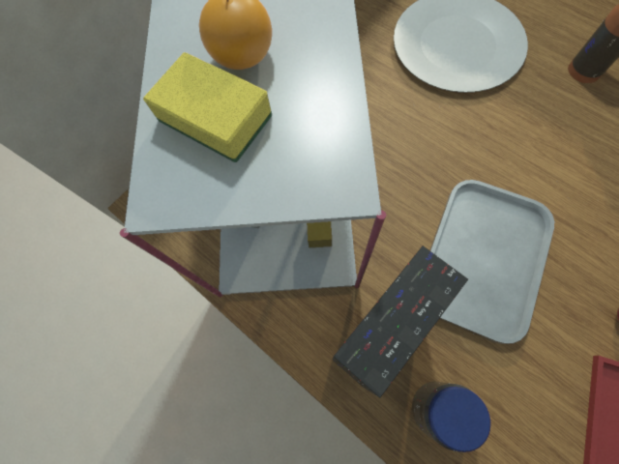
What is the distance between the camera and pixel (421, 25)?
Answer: Roughly 30.9 inches from the viewpoint.
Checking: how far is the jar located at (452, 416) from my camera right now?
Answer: 17.8 inches from the camera.
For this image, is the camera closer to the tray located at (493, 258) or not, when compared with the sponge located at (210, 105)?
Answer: no
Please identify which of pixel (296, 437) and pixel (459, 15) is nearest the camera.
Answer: Going with pixel (459, 15).
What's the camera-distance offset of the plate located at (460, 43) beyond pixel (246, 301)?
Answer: The plate located at (460, 43) is farther by 6.0 inches.
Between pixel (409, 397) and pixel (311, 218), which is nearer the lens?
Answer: Going with pixel (311, 218).
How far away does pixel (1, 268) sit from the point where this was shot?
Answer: Around 59.6 inches.
